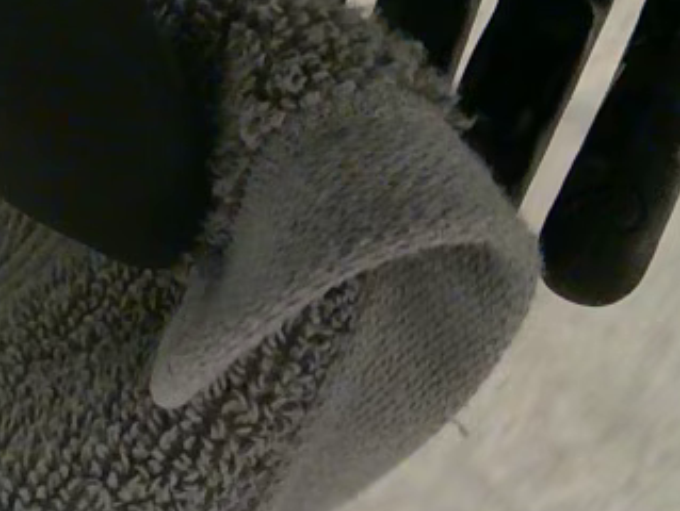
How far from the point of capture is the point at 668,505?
624mm

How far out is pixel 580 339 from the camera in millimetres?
642

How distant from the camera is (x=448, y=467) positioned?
0.66 metres

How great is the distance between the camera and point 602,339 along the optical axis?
2.097 feet

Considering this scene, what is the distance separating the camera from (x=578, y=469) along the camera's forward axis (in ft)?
2.09

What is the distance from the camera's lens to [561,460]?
64.0 cm

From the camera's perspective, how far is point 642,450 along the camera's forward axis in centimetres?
63.0

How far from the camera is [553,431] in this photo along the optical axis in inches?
25.28
